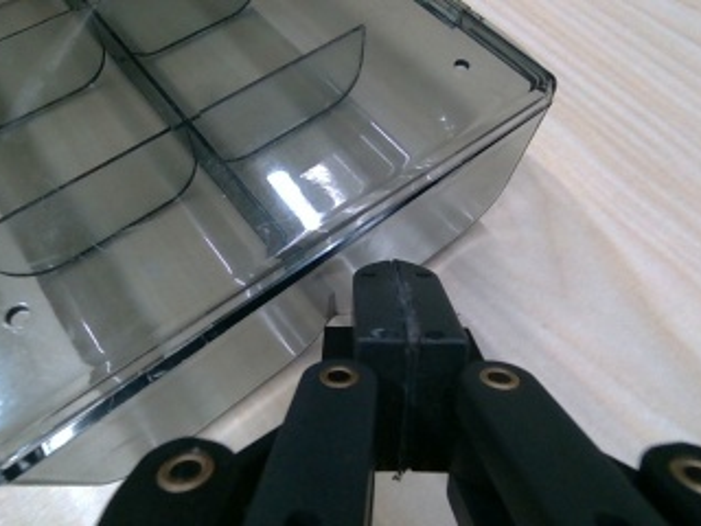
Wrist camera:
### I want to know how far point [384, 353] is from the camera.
73 millimeters.

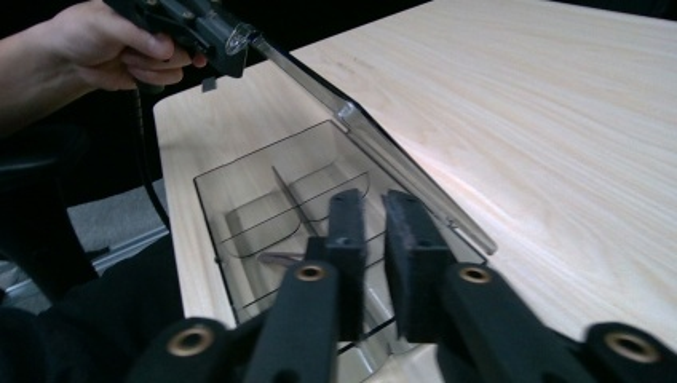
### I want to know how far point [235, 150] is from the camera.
373 millimeters.

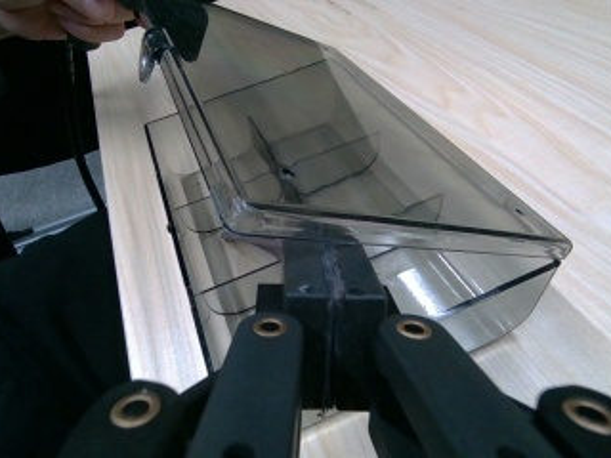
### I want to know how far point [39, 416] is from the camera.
258 millimeters.

